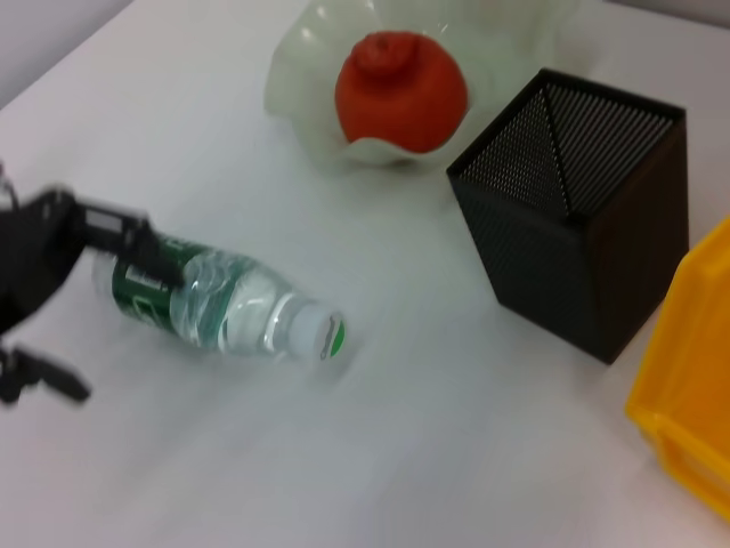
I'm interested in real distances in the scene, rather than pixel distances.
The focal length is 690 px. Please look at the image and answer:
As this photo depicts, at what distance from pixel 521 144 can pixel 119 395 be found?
29.6cm

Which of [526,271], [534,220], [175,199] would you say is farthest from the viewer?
[175,199]

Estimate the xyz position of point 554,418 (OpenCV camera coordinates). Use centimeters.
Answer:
(8.9, 7.0, 33.8)

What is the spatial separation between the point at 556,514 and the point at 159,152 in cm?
44.0

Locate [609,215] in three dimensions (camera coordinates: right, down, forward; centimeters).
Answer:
(9.3, -2.4, 27.3)

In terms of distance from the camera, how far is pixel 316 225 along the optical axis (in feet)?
1.558

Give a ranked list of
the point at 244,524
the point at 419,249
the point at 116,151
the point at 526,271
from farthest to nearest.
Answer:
the point at 116,151, the point at 419,249, the point at 244,524, the point at 526,271

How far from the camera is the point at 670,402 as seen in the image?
26.0 centimetres

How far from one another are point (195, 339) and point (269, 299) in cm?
5.1

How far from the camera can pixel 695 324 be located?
240 millimetres

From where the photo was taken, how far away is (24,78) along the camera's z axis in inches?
30.01

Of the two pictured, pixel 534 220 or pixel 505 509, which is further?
pixel 505 509

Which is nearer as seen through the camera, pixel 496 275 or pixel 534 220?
pixel 534 220

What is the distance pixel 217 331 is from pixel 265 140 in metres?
0.217

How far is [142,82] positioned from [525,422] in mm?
513

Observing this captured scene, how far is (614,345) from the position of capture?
335 mm

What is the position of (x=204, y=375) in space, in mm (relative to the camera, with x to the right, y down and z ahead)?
(-105, 62, 432)

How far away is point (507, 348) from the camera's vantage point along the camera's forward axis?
369 mm

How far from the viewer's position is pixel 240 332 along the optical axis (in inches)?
15.01

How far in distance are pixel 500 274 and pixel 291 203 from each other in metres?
0.204

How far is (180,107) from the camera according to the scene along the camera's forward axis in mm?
622

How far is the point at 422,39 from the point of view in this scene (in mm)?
459

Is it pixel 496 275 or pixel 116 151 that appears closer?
pixel 496 275
